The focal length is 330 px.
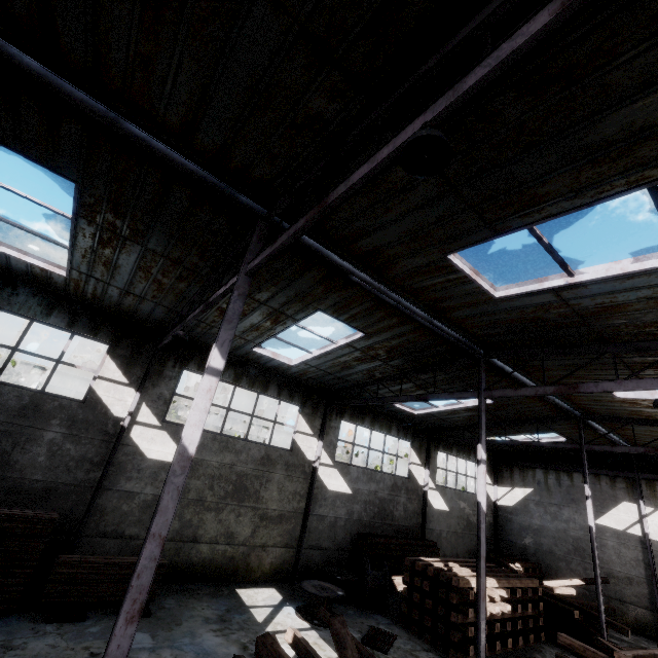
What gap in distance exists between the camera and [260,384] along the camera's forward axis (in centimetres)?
1436

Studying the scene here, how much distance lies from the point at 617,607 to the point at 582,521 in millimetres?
3800

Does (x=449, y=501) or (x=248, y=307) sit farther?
(x=449, y=501)

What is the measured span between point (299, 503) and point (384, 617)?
4.94m

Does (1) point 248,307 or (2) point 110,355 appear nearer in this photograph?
(1) point 248,307

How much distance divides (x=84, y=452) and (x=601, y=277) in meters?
14.1

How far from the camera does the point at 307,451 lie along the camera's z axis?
15.1m

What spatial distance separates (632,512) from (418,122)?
24.4 metres

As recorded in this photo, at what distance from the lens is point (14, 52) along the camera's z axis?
4.54 m

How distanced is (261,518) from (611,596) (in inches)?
747

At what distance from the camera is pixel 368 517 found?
53.6 ft

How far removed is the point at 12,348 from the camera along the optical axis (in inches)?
388

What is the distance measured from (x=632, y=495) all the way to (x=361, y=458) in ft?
116

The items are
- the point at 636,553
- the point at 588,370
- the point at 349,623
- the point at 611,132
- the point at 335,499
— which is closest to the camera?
the point at 611,132

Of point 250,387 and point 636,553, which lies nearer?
point 250,387

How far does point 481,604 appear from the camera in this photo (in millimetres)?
7988

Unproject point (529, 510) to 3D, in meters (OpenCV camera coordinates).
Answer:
(13.05, 11.78, 21.36)

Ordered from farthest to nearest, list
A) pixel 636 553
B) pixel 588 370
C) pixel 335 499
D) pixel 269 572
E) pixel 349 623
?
pixel 636 553 → pixel 335 499 → pixel 269 572 → pixel 349 623 → pixel 588 370

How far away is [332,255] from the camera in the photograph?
7.43 meters

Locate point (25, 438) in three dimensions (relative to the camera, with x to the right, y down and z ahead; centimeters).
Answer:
(-883, 318, 956)

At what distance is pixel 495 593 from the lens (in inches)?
432

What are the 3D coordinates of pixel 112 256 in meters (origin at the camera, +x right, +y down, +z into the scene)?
(-5.64, -1.89, 8.58)

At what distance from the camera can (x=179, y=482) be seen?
4652 millimetres
